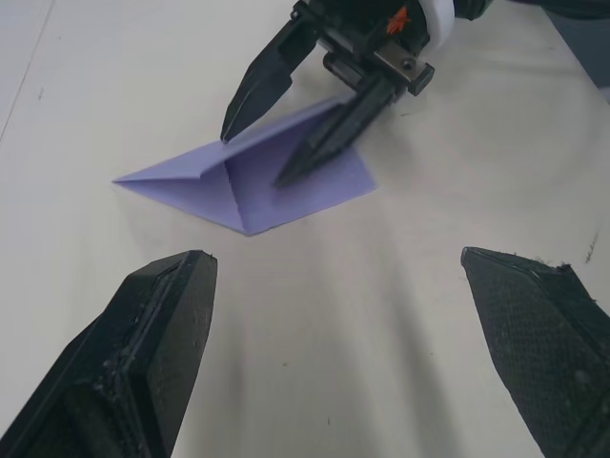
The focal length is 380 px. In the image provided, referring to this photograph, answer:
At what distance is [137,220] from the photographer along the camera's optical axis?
22.2 centimetres

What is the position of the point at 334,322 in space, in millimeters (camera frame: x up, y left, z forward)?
(-43, -13, 174)

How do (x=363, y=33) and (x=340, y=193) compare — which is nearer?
(x=363, y=33)

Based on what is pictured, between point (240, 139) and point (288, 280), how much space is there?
93 mm

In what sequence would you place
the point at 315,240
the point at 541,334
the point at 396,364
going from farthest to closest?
the point at 315,240 → the point at 396,364 → the point at 541,334

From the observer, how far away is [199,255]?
0.088m

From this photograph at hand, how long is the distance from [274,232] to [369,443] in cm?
10.7

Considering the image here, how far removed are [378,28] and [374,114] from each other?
0.038 meters

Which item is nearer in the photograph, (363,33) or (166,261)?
(166,261)

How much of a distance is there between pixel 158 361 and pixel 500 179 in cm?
18.6

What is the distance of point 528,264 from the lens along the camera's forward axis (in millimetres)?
78

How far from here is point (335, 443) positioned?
0.150m

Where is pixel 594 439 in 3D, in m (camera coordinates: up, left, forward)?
(-0.033, -0.045, 0.058)

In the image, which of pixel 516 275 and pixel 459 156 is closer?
pixel 516 275

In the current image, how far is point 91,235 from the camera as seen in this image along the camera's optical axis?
22.3cm

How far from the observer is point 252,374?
169 mm

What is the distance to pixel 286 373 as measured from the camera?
16.7cm

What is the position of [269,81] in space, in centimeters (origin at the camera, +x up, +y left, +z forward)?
(7.9, 1.9, 20.1)

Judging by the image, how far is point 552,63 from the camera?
0.220 metres

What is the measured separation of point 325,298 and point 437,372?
0.058 m

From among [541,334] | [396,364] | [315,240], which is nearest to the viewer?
[541,334]

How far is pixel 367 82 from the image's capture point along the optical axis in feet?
0.595

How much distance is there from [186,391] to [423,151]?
0.579 ft
